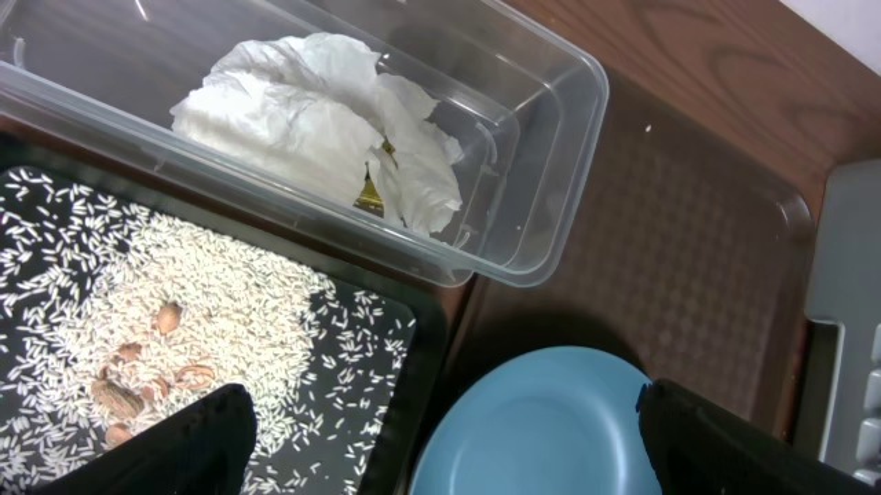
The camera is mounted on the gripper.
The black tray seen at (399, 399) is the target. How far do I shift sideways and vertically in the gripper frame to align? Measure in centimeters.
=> left: 2.9 cm, down: 14.6 cm
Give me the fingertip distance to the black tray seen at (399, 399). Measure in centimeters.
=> 21.0 cm
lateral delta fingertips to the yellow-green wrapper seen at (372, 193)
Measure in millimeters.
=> left: 39 mm
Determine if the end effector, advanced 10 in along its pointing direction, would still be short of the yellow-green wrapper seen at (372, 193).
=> no
